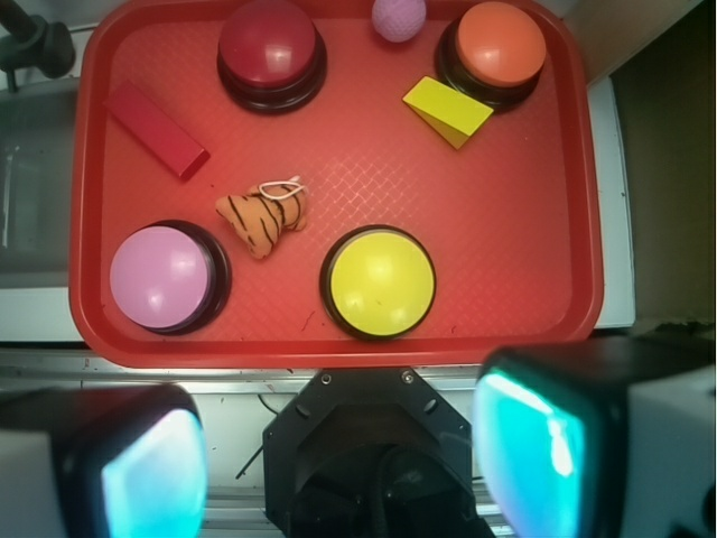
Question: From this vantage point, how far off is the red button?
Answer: 255 millimetres

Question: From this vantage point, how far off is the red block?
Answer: 272 millimetres

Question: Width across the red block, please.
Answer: 28 millimetres

